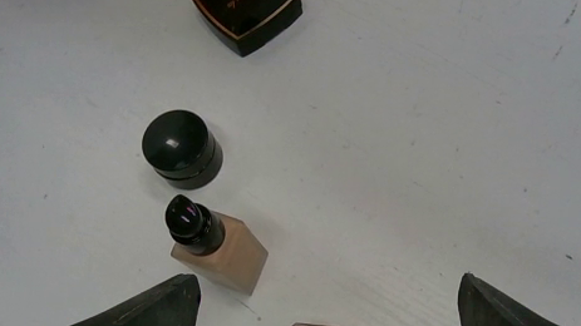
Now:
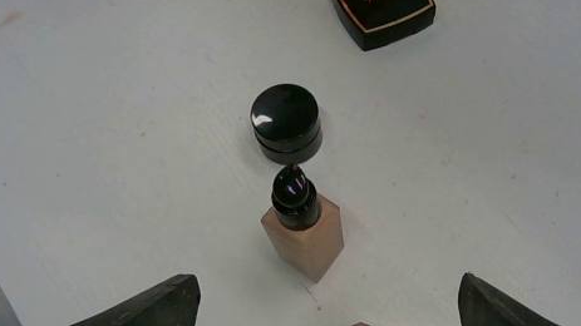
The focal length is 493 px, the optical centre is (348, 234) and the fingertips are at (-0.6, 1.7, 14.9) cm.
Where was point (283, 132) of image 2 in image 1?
[180, 158]
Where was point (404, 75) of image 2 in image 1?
[287, 71]
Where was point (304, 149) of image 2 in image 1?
[206, 169]
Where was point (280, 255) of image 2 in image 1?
[208, 278]
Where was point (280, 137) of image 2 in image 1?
[178, 164]
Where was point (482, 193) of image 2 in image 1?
[387, 167]
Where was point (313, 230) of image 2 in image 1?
[222, 250]
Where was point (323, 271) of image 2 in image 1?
[253, 282]
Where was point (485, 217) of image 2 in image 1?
[394, 189]
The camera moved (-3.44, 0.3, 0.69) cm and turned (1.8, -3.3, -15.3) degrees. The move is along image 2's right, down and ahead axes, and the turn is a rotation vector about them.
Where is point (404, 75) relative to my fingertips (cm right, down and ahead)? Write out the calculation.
Match in image 1: (287, 71)
Lens distortion: small
Corrected for the turn = (287, 71) rotated by (-1.8, 3.3, 15.3) degrees = (358, 82)
Parallax in x = 358 − 404 = -46 px
Pixels from centre = 358 − 348 = 10 px
Depth = (focal length × move right − pixels from centre × move ahead) / parallax = (493 × (-3.44) − 10 × 0.69) / (-46) = (-1695.92 − 6.9) / (-46) = -1702.82 / (-46) = 37.0 cm
Right of the camera = (x − centre x) × depth / focal length = (404 − 348) × 37.0 / 493 = 4.2 cm
Down from the camera = (y − centre y) × depth / focal length = (75 − 234) × 37.0 / 493 = -11.9 cm
Offset = (right, down, depth) − fingertips = (4.2, -11.9, 37.0) − (-0.6, 1.7, 14.9) = (4.8, -13.6, 22.1) cm
Would the fingertips close on that exact spot? no
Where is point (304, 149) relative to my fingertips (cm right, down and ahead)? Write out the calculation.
Match in image 1: (206, 169)
Lens distortion: small
Corrected for the turn = (206, 169) rotated by (-1.8, 3.3, 15.3) degrees = (256, 155)
Parallax in x = 256 − 304 = -48 px
Pixels from centre = 256 − 348 = -92 px
Depth = (focal length × move right − pixels from centre × move ahead) / parallax = (493 × (-3.44) − (-92) × 0.69) / (-48) = (-1695.92 − (-63.48)) / (-48) = -1632.44 / (-48) = 34.0 cm
Right of the camera = (x − centre x) × depth / focal length = (304 − 348) × 34.0 / 493 = -3.0 cm
Down from the camera = (y − centre y) × depth / focal length = (149 − 234) × 34.0 / 493 = -5.9 cm
Offset = (right, down, depth) − fingertips = (-3.0, -5.9, 34.0) − (-0.6, 1.7, 14.9) = (-2.4, -7.6, 19.1) cm
Would the fingertips close on that exact spot? no
